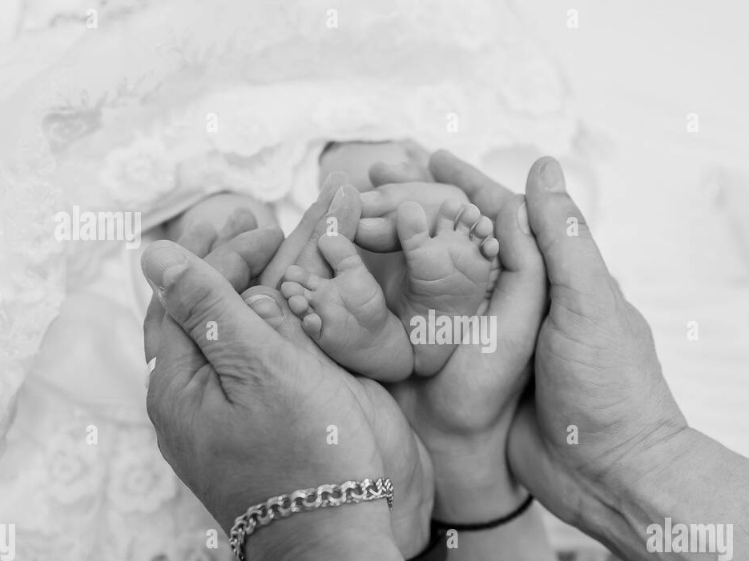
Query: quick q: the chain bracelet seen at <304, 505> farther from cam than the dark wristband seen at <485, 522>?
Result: No
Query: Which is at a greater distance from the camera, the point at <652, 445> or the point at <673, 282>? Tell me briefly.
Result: It's the point at <673, 282>.
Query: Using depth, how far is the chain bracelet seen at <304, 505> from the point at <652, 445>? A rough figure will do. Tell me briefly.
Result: I get 16 centimetres.
